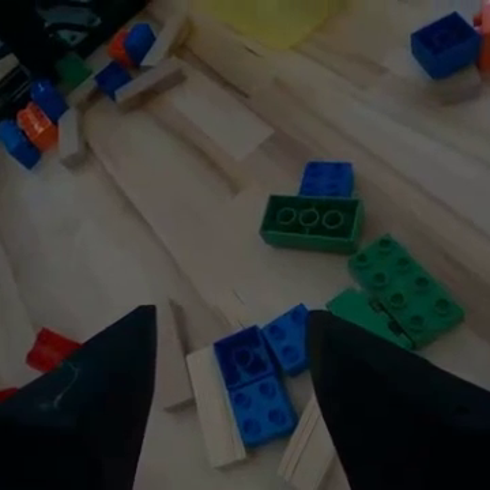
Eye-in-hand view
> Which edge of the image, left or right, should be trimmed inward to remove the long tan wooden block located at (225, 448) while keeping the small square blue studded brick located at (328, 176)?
Left
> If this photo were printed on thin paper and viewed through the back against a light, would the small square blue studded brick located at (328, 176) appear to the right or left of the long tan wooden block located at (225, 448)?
Left
